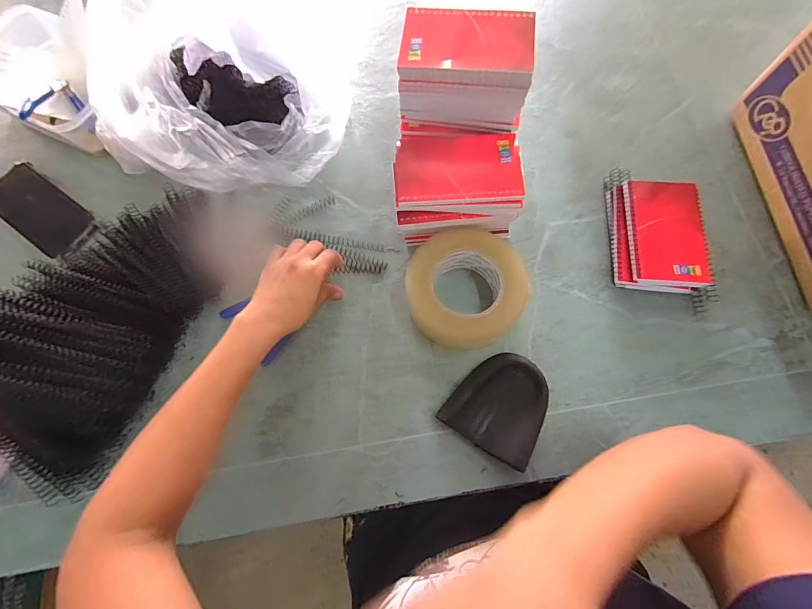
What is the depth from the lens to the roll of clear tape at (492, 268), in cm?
42.9
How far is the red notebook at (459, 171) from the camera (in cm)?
40.3
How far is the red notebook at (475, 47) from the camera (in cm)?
38.3
